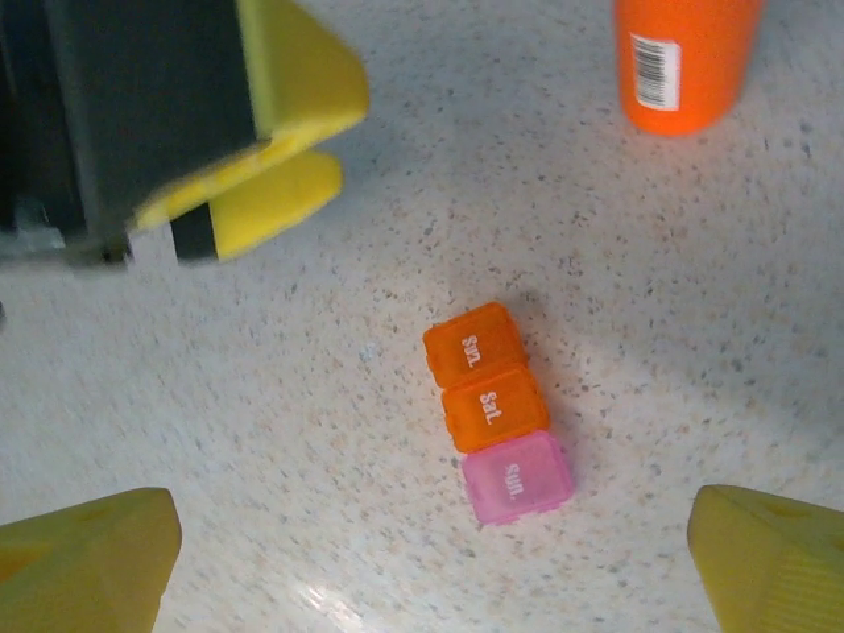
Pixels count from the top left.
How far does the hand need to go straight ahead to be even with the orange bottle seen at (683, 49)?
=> around 13.8 cm
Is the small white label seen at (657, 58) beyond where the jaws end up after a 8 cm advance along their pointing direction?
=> yes
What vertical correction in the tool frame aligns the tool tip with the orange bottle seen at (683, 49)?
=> up 7.9 cm
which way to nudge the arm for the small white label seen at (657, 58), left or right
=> right
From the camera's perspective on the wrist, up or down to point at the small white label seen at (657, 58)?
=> up
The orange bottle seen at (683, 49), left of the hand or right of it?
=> right
